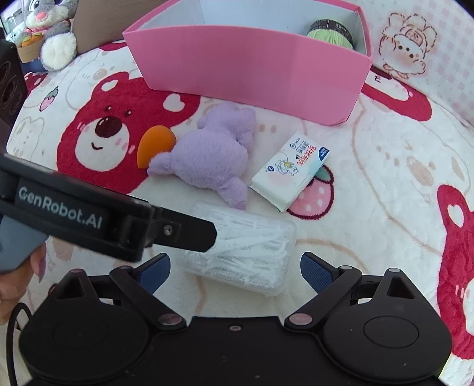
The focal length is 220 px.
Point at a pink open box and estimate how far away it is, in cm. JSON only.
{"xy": [252, 68], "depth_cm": 20.1}
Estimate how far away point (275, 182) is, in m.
0.199
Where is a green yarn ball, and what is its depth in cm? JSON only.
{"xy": [329, 37], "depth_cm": 20.2}
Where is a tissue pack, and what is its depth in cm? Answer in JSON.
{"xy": [292, 171], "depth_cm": 20.0}
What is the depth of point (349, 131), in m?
0.231
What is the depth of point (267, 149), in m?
0.232
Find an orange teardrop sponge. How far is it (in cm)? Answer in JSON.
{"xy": [154, 148], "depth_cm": 21.9}
